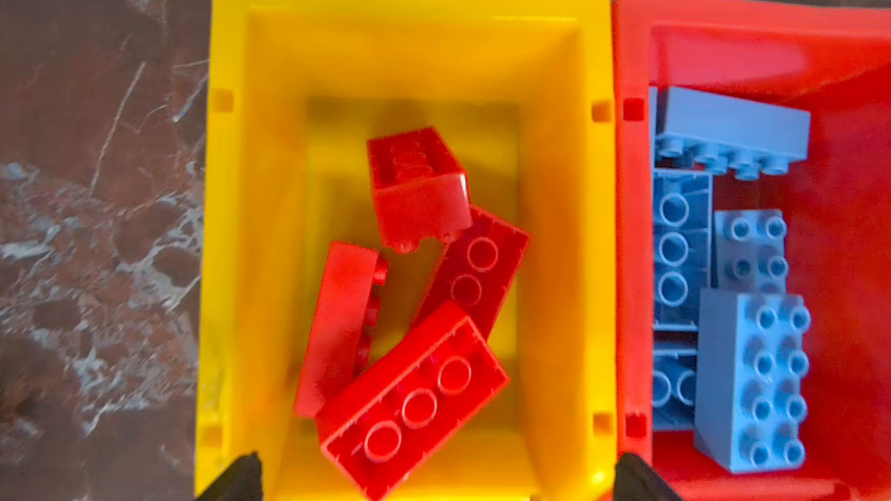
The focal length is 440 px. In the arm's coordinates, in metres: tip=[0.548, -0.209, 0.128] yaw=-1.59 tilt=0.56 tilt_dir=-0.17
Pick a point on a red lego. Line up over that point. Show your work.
Red lego: at (406, 405)
Where the gripper would land: (421, 396)
Offset right in the image ≈ -0.005 m
Offset up in the image ≈ -0.002 m
Image right, in the arm's axes = (cos(yaw), sin(yaw)) = (cos(-1.59), sin(-1.59)) = (-0.019, -1.000)
Image up, in the arm's axes = (-sin(yaw), cos(yaw)) = (1.000, -0.019)
Move = offset right × image right + offset up × image up = -0.005 × (-0.019, -1.000) + (-0.002) × (1.000, -0.019) = (-0.002, 0.005) m
Goal = tip + move = (0.548, -0.209) + (-0.002, 0.005) = (0.546, -0.204) m
Distance to move = √((-0.002)² + 0.005²) = 0.005 m
Lined up before the move (within 0.02 m)? 0.005 < 0.02, so yes
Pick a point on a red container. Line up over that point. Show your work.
Red container: at (876, 199)
Where the gripper would land: (421, 396)
Offset right in the image ≈ 0.171 m
Offset up in the image ≈ 0.065 m
Image right, in the arm's axes = (cos(yaw), sin(yaw)) = (cos(-1.59), sin(-1.59)) = (-0.019, -1.000)
Image up, in the arm's axes = (-sin(yaw), cos(yaw)) = (1.000, -0.019)
Move = offset right × image right + offset up × image up = 0.171 × (-0.019, -1.000) + 0.065 × (1.000, -0.019) = (0.062, -0.172) m
Goal = tip + move = (0.548, -0.209) + (0.062, -0.172) = (0.610, -0.381) m
Distance to move = √(0.062² + (-0.172)²) = 0.183 m
Lined up before the move (within 0.02 m)? 0.183 ≥ 0.02, so no
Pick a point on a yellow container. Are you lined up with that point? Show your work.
Yellow container: at (341, 64)
Where the gripper would land: (421, 396)
Offset right in the image ≈ -0.029 m
Offset up in the image ≈ 0.114 m
Image right, in the arm's axes = (cos(yaw), sin(yaw)) = (cos(-1.59), sin(-1.59)) = (-0.019, -1.000)
Image up, in the arm's axes = (-sin(yaw), cos(yaw)) = (1.000, -0.019)
Move = offset right × image right + offset up × image up = -0.029 × (-0.019, -1.000) + 0.114 × (1.000, -0.019) = (0.115, 0.027) m
Goal = tip + move = (0.548, -0.209) + (0.115, 0.027) = (0.663, -0.182) m
Distance to move = √(0.115² + 0.027²) = 0.118 m
Lined up (within 0.02 m)? 0.118 ≥ 0.02, so no
